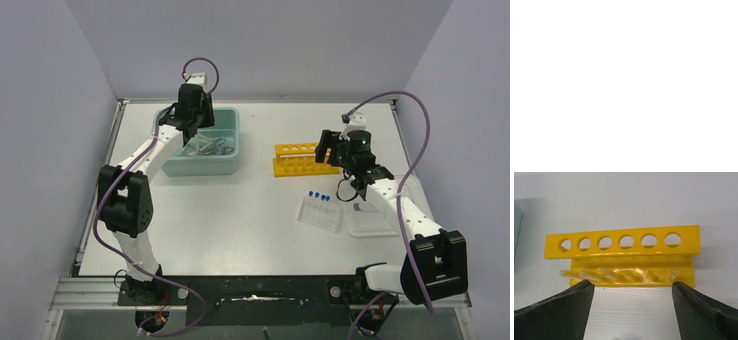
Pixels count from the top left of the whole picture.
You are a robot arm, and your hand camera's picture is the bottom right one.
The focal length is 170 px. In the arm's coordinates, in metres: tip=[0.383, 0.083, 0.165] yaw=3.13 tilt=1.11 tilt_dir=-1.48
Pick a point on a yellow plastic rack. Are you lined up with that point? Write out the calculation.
Yellow plastic rack: pixel (616, 252)
Where the gripper would land if lowered straight down: (649, 293)
Gap right in the picture ~ -0.037 m
Gap up in the picture ~ 0.052 m
Picture right, in the arm's axes = (cos(yaw), sin(yaw)) = (cos(3.13), sin(3.13)) = (-1.000, 0.012)
Picture up, in the arm's axes = (-sin(yaw), cos(yaw)) = (-0.012, -1.000)
Move = gap right * picture right + gap up * picture up = -0.037 * (-1.000, 0.012) + 0.052 * (-0.012, -1.000) = (0.036, -0.052) m
New position = tip + move = (0.383, 0.083) + (0.036, -0.052) = (0.419, 0.031) m
Length of the move = sqrt(0.036**2 + (-0.052)**2) = 0.063 m
Lined up (within 0.02 m)? 0.063 >= 0.02, so no
